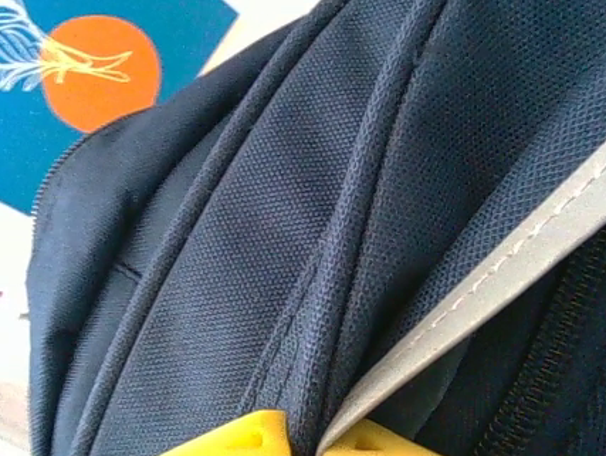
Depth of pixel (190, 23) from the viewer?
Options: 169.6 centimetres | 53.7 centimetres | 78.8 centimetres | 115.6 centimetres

78.8 centimetres

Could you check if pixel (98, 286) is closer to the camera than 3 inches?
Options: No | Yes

No

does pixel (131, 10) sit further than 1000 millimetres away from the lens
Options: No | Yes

No

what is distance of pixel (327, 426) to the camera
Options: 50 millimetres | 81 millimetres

81 millimetres

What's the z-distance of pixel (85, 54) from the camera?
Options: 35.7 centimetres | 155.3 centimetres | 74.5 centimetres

74.5 centimetres

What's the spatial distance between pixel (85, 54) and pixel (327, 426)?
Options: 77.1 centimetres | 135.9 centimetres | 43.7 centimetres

77.1 centimetres

